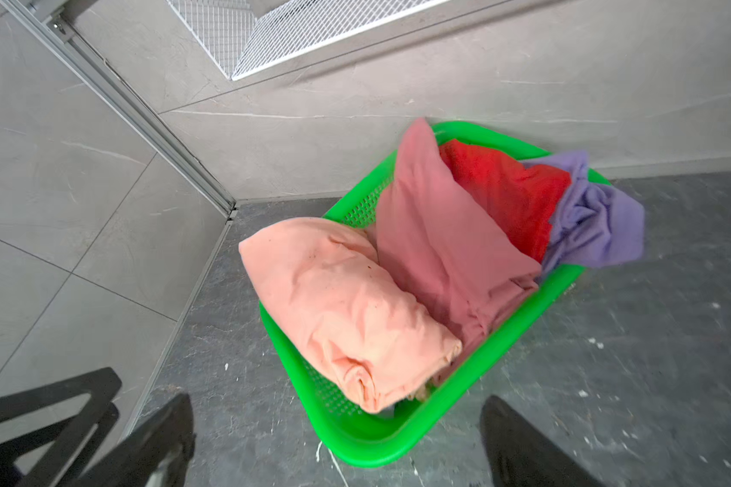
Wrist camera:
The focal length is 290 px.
Is the peach cloth at pixel (360, 329) narrow enough for the robot's fingers, which open to 20 cm? (yes/no)
=> yes
with the green basket at pixel (369, 439) as reference, is the fabric at pixel (449, 257) up or down in the image
=> up
What should the robot do to move the peach cloth at pixel (360, 329) to where the fabric at pixel (449, 257) is? Give the distances along the camera's left/right, up/down and forward/back. Use cm. No need to be exact.
=> 9 to the right / 7 up / 0 forward
